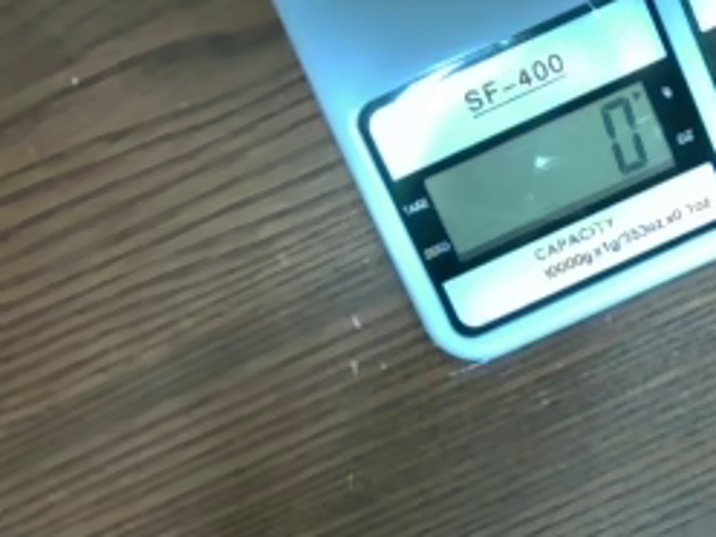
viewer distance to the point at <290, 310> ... 23.0 centimetres
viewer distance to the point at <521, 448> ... 22.2 centimetres
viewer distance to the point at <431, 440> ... 22.6 centimetres
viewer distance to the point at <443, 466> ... 22.5 centimetres
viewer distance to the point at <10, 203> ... 24.0 centimetres
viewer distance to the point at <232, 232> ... 23.1 centimetres
